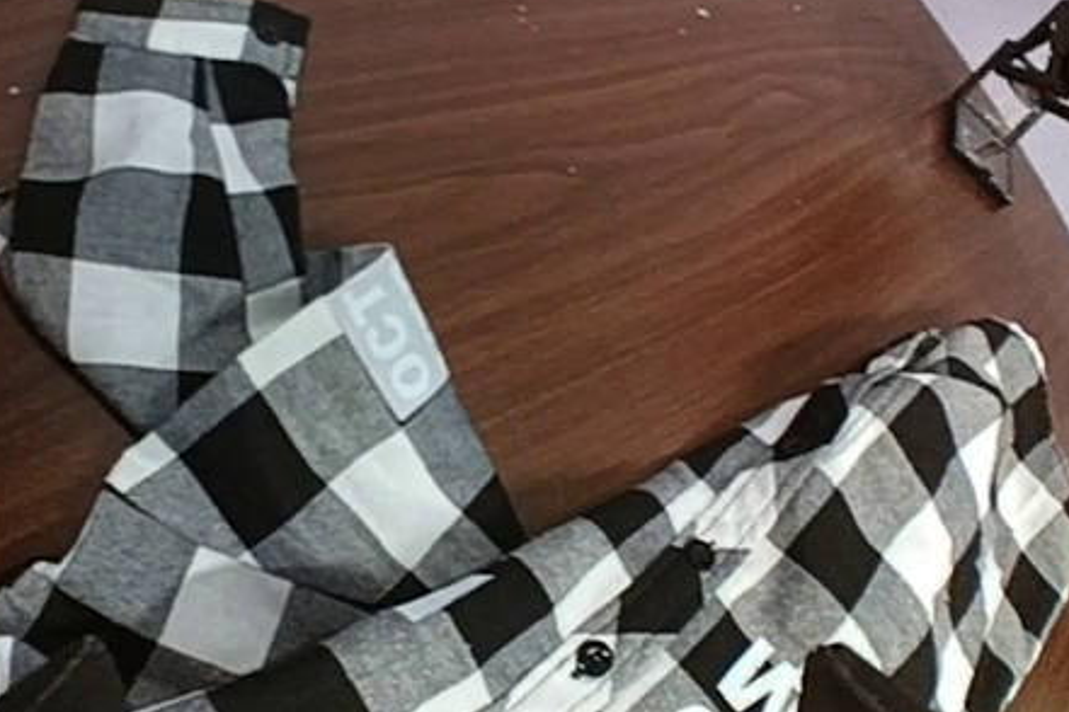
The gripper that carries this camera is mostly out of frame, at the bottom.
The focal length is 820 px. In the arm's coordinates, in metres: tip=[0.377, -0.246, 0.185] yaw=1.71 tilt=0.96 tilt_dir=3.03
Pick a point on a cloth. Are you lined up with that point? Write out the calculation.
Cloth: at (347, 647)
Going straight down, the gripper lands at: (301, 686)
Gap right in the image ≈ 0.013 m
Gap up in the image ≈ 0.011 m
Image right, in the arm's axes = (cos(yaw), sin(yaw)) = (cos(1.71), sin(1.71)) = (-0.139, 0.990)
Image up, in the arm's axes = (-sin(yaw), cos(yaw)) = (-0.990, -0.139)
Move = gap right * image right + gap up * image up = 0.013 * (-0.139, 0.990) + 0.011 * (-0.990, -0.139) = (-0.013, 0.011) m
Target = tip + move = (0.377, -0.246) + (-0.013, 0.011) = (0.364, -0.235) m
Length of the move = sqrt((-0.013)^2 + 0.011^2) = 0.017 m
Lined up (within 0.02 m)? 0.017 < 0.02, so yes
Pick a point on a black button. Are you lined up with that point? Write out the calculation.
Black button: at (595, 659)
Going straight down, the gripper lands at: (301, 686)
Gap right in the image ≈ 0.095 m
Gap up in the image ≈ 0.009 m
Image right, in the arm's axes = (cos(yaw), sin(yaw)) = (cos(1.71), sin(1.71)) = (-0.139, 0.990)
Image up, in the arm's axes = (-sin(yaw), cos(yaw)) = (-0.990, -0.139)
Move = gap right * image right + gap up * image up = 0.095 * (-0.139, 0.990) + 0.009 * (-0.990, -0.139) = (-0.022, 0.093) m
Target = tip + move = (0.377, -0.246) + (-0.022, 0.093) = (0.355, -0.153) m
Length of the move = sqrt((-0.022)^2 + 0.093^2) = 0.096 m
Lined up (within 0.02 m)? 0.096 >= 0.02, so no
